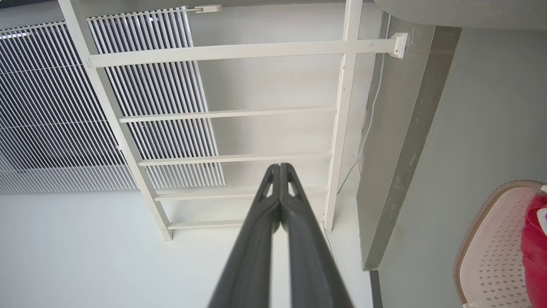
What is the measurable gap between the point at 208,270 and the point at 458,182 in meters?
1.111

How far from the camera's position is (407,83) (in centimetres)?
63.3

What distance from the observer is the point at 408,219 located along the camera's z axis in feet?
2.555

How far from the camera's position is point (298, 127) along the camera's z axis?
40.90 inches

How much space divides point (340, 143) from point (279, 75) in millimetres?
392

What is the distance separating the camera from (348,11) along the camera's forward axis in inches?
23.76

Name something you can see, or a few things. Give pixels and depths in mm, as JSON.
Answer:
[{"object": "basket", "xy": [483, 239], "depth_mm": 353}]

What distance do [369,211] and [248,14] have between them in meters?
0.968

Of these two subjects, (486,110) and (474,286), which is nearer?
(474,286)

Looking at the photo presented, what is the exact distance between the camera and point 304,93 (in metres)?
0.952

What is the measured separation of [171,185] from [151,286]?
21.39 inches

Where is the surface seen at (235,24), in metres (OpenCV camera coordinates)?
(-0.143, -0.501, 0.807)

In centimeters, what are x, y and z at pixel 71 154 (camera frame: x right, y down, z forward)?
(-104.4, 0.3, 105.2)

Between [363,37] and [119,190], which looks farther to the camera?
[119,190]

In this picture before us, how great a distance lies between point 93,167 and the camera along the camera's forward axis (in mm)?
1099

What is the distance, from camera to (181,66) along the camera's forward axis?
737 millimetres

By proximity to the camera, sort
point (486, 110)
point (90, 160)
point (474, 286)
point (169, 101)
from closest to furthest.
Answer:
point (474, 286)
point (486, 110)
point (169, 101)
point (90, 160)

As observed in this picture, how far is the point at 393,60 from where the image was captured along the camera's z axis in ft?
2.303
